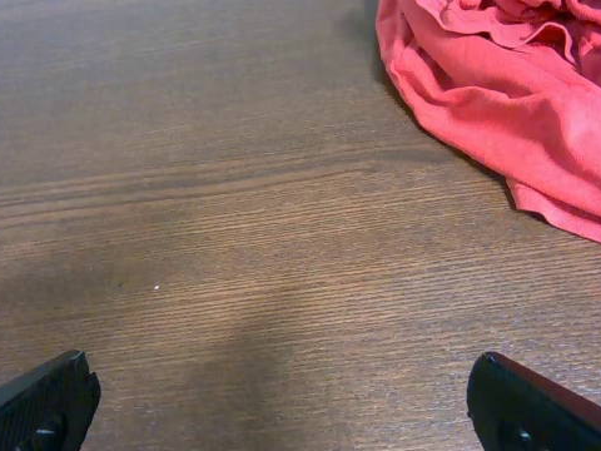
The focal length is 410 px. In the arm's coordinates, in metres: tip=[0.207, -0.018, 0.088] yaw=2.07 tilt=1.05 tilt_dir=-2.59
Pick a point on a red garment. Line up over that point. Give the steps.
Red garment: at (539, 80)
Where the gripper would land: (301, 436)
Gap right in the image ≈ 0.138 m
Gap up in the image ≈ 0.167 m
Image right, in the arm's axes = (cos(yaw), sin(yaw)) = (cos(2.07), sin(2.07)) = (-0.479, 0.878)
Image up, in the arm's axes = (-sin(yaw), cos(yaw)) = (-0.878, -0.479)
Move = gap right * image right + gap up * image up = 0.138 * (-0.479, 0.878) + 0.167 * (-0.878, -0.479) = (-0.213, 0.041) m
New position = tip + move = (0.207, -0.018) + (-0.213, 0.041) = (-0.006, 0.023) m
Length of the move = sqrt((-0.213)^2 + 0.041^2) = 0.217 m
Lined up before the move (within 0.02 m)? 0.217 >= 0.02, so no
